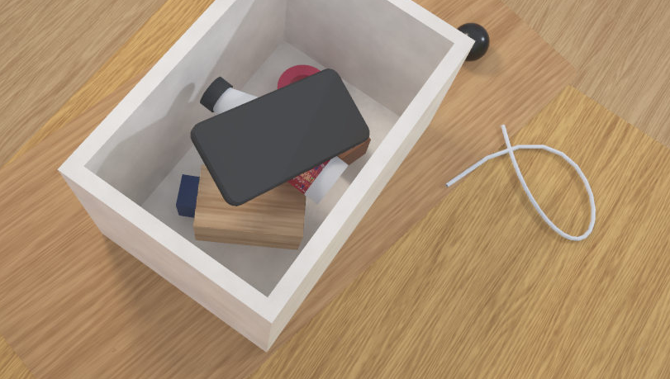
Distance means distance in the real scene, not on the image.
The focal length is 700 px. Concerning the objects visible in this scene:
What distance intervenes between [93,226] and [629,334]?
54.8 centimetres

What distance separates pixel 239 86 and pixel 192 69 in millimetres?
138

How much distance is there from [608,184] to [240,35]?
1.402ft

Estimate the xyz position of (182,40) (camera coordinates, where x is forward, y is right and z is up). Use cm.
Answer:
(58.1, -12.6, 12.3)

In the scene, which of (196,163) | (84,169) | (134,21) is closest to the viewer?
(84,169)

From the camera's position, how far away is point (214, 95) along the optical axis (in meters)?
0.609

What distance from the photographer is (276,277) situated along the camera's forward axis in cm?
69.2

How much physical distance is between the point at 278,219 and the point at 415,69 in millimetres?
197

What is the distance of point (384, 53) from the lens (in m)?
0.686

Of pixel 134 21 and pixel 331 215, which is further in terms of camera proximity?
pixel 134 21

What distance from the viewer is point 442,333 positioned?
69.6 centimetres

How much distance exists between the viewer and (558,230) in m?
0.741

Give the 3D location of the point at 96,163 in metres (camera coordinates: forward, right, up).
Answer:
(0.551, -0.187, 0.021)

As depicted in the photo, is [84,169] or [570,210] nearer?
[84,169]

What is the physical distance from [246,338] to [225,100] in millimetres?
229

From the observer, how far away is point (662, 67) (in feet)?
5.724

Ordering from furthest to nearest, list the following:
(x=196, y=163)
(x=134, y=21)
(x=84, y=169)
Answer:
1. (x=134, y=21)
2. (x=196, y=163)
3. (x=84, y=169)

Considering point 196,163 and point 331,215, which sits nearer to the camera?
point 331,215

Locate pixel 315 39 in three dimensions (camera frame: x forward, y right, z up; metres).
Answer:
(0.742, -0.020, 0.158)

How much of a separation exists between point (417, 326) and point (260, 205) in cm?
20.2

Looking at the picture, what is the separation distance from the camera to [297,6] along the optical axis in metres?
0.711

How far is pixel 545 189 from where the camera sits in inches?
30.03

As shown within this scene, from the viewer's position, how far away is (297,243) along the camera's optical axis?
649 millimetres
